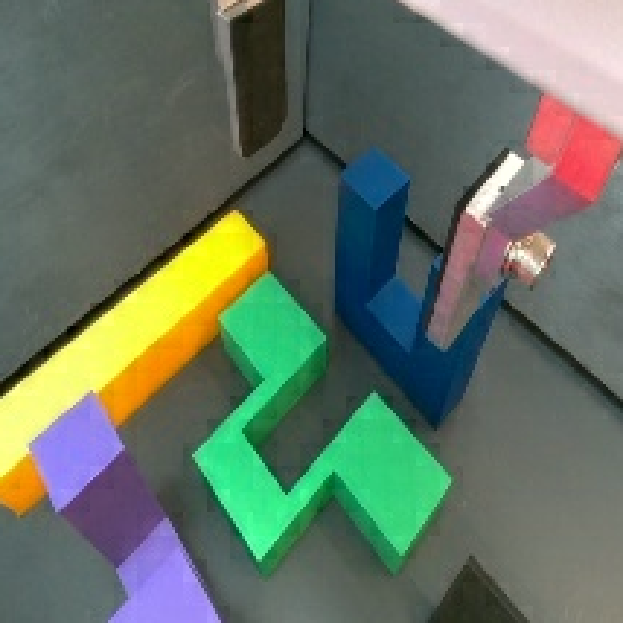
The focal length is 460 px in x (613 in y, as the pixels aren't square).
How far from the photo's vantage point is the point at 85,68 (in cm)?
32.9

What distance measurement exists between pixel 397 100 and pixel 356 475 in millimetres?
216

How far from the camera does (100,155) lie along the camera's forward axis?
337mm

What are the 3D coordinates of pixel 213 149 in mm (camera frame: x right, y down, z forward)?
(-82, -102, 383)

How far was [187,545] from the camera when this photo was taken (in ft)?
0.882

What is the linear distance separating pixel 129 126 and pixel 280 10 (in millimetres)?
260

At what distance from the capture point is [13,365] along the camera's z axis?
12.32 inches

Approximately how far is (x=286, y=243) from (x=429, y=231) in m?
0.116

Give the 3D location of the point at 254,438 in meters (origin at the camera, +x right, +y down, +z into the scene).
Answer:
(-0.036, 0.060, 0.288)

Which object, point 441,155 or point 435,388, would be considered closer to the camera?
point 435,388

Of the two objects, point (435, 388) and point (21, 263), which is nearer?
point (435, 388)

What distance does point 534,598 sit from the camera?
0.253 m

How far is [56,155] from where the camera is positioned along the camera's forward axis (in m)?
0.322

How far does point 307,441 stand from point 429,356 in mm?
89

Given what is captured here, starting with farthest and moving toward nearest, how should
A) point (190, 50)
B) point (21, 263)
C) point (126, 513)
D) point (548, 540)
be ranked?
1. point (190, 50)
2. point (21, 263)
3. point (548, 540)
4. point (126, 513)

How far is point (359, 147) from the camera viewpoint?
396mm

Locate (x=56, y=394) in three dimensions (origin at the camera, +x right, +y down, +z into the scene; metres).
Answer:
(-0.153, 0.037, 0.273)

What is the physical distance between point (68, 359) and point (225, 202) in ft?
0.546

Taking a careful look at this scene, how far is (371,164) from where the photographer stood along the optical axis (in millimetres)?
270

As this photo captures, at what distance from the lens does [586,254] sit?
0.982 feet

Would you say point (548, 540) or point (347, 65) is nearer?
point (548, 540)

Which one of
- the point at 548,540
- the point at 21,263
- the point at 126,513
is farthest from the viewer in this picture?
the point at 21,263

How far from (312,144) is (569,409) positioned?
27.5cm
